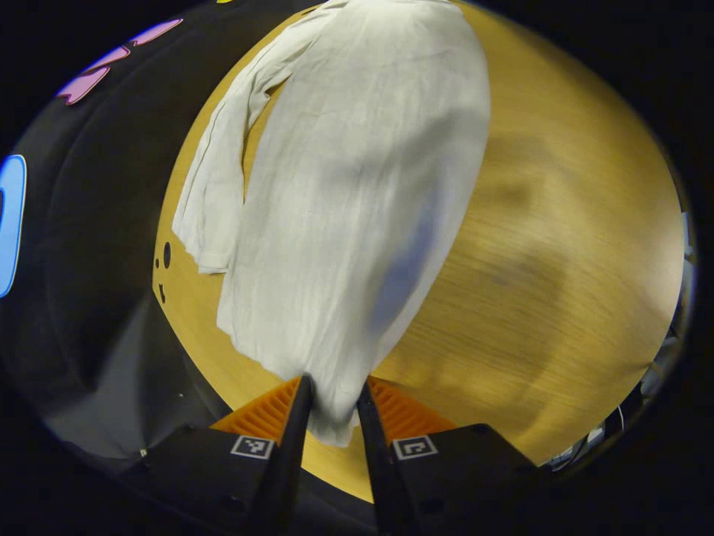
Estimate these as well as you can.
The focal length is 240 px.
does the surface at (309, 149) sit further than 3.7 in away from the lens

Yes.

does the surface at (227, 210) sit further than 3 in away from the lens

Yes.

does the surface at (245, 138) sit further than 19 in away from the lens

No.

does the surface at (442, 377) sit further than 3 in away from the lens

Yes.

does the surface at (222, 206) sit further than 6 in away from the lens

Yes.

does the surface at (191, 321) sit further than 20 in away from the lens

No.

